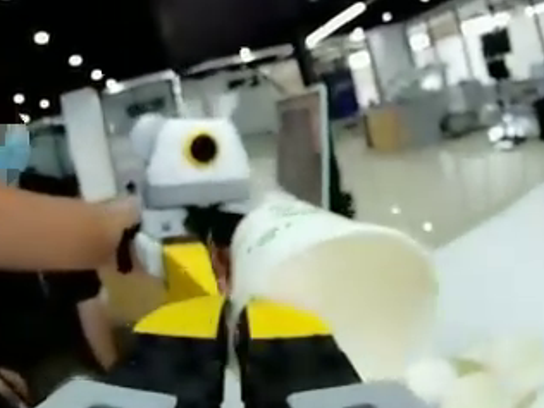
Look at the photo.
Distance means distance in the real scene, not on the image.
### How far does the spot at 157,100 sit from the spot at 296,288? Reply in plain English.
About 7.24 m, straight-line.

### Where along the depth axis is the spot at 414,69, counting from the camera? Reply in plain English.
Maybe 5.51 m.

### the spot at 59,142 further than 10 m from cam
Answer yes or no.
No

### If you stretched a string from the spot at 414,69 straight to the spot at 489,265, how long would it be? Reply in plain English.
Roughly 5.76 m.

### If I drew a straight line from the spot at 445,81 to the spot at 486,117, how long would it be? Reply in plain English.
Around 0.95 m, point to point.

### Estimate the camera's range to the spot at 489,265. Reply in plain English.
Looks like 0.62 m.

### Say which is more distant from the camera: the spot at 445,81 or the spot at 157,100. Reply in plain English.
The farther one is the spot at 157,100.

